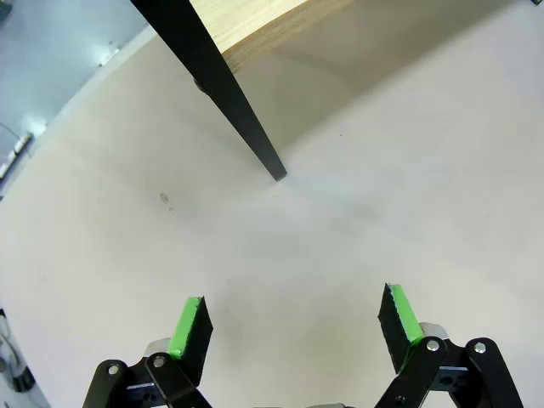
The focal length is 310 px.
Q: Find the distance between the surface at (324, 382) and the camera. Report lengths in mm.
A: 222 millimeters.
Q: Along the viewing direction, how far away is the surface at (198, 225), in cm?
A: About 25.3 centimeters from the camera.
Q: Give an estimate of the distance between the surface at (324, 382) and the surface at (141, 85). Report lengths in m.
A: Looks like 0.326 meters.
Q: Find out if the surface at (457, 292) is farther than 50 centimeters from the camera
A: No
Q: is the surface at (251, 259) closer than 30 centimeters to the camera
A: Yes
